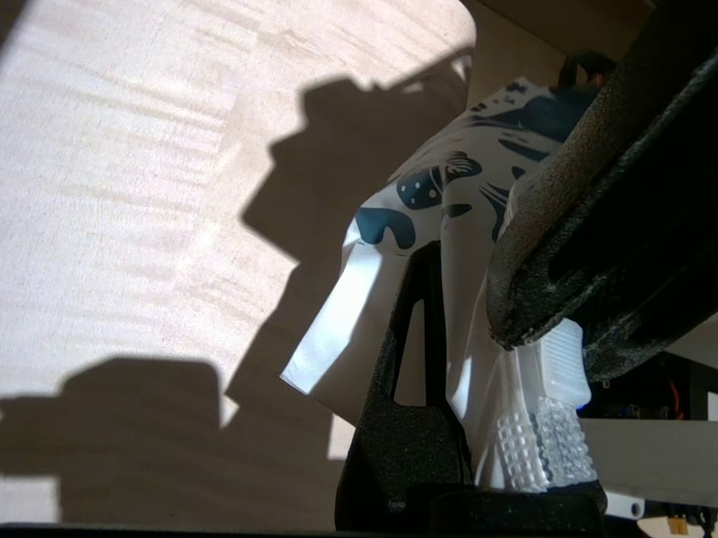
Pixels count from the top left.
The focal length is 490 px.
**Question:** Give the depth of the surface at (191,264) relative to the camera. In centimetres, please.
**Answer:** 20.5 cm.

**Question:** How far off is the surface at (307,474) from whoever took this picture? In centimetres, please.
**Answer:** Roughly 20.3 cm from the viewpoint.

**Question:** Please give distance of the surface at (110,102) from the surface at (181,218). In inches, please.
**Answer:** My estimate is 2.2 in.

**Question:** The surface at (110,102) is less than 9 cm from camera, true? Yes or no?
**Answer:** No.

